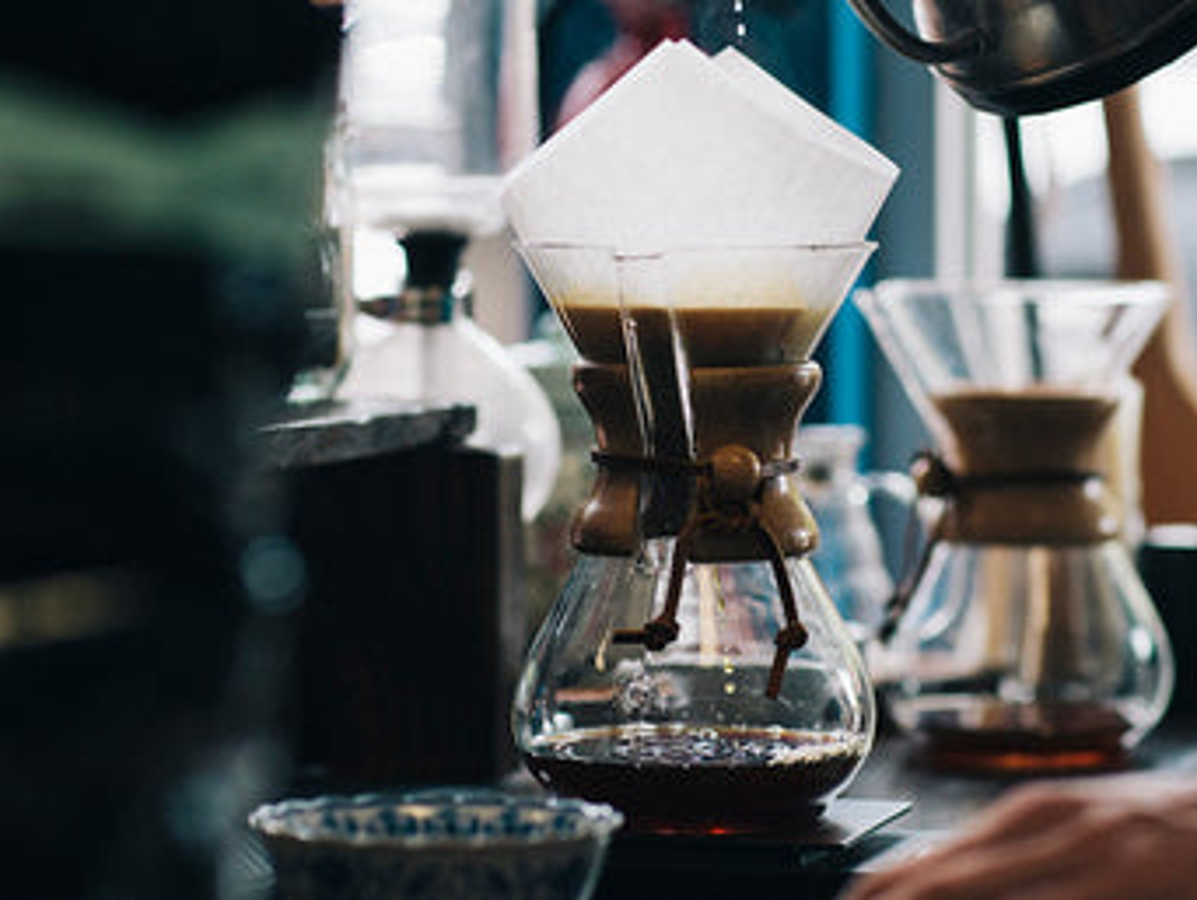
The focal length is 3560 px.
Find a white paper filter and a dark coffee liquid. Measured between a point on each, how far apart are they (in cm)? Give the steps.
White paper filter: pixel (698, 166), depth ≈ 130.7 cm
Dark coffee liquid: pixel (698, 775), depth ≈ 128.2 cm
Difference in the image plane ≈ 22.2 cm
Depth difference = 130.7 - 128.2 = 2.5 cm
Total distance = √(difference in the image plane² + depth difference²) = √(22.2² + 2.5²) = 22.3 cm
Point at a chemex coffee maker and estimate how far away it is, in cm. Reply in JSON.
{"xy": [694, 450], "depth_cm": 130.5}
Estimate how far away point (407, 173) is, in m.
1.628
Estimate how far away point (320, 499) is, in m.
1.515
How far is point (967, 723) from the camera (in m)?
1.602
